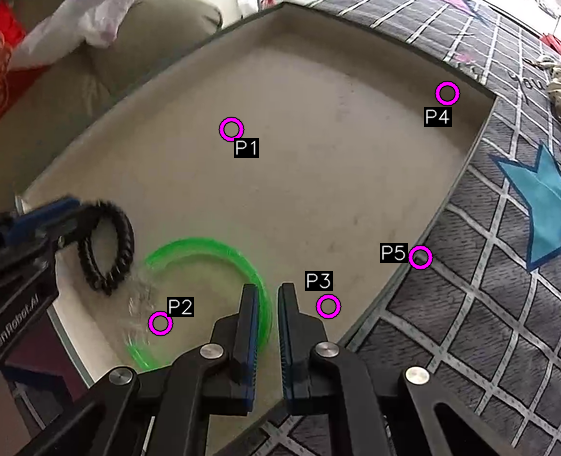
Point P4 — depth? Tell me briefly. Depth: 7.0 in.
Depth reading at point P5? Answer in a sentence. The depth is 5.8 in.
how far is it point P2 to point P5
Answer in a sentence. My estimate is 5.6 in.
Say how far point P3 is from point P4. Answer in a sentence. I get 6.9 in.
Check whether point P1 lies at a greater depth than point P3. yes
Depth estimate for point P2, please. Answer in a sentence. The depth is 5.5 in.
